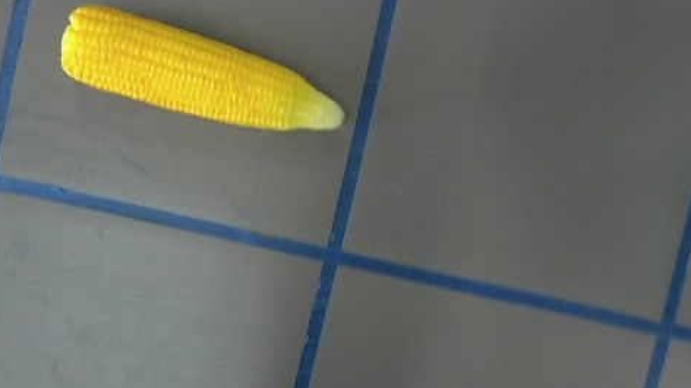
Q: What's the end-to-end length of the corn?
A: 18.2 centimetres
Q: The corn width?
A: 4.9 centimetres
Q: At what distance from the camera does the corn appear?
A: 41.6 centimetres
